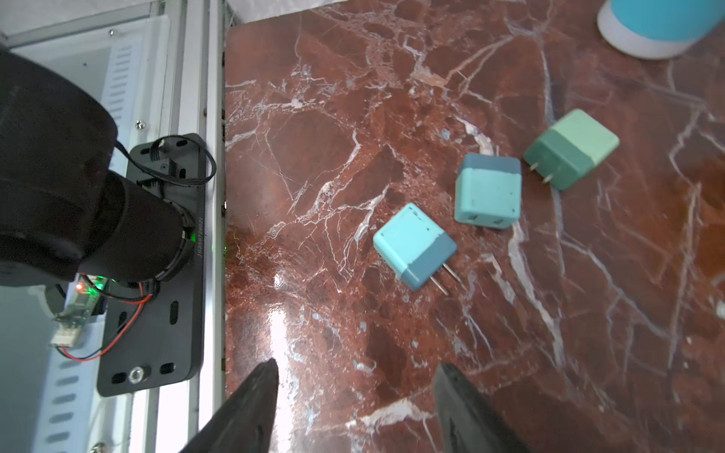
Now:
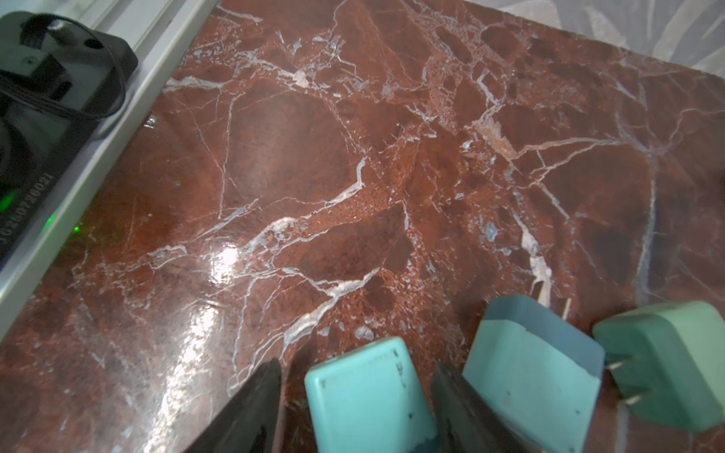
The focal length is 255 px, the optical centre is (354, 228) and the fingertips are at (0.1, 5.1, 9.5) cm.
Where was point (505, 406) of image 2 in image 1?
[472, 207]
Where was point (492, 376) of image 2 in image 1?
[464, 198]
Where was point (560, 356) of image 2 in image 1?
[495, 172]
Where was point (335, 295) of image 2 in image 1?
[371, 207]
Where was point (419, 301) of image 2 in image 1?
[418, 190]
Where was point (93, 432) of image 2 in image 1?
[287, 314]
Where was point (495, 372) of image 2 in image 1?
[465, 195]
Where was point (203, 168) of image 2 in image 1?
[270, 179]
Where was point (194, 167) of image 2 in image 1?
[265, 181]
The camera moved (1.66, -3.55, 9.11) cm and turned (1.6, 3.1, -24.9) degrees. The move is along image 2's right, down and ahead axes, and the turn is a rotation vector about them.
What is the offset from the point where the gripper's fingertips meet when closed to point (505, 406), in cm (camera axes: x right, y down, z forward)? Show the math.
Match in image 1: (472, 207)
Lens distortion: small, but non-square pixels can throw off triangulation
Depth by eye ~ 9.4 cm
Right of the camera ~ 5.6 cm
Down from the camera ~ 6.1 cm
Offset = (right, down, depth) - fingertips = (5.6, 6.1, 9.4) - (0.1, 5.1, 9.5) = (5.5, 1.0, -0.1) cm
If I closed now, would that point be between the fingertips? no
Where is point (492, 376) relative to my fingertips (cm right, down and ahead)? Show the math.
Match in image 1: (464, 198)
Lens distortion: small, but non-square pixels can throw off triangulation
Depth by eye ~ 9.8 cm
Right of the camera ~ 5.3 cm
Down from the camera ~ 5.3 cm
Offset = (right, down, depth) - fingertips = (5.3, 5.3, 9.8) - (0.1, 5.1, 9.5) = (5.2, 0.2, 0.3) cm
If I closed now, would that point be between the fingertips? no
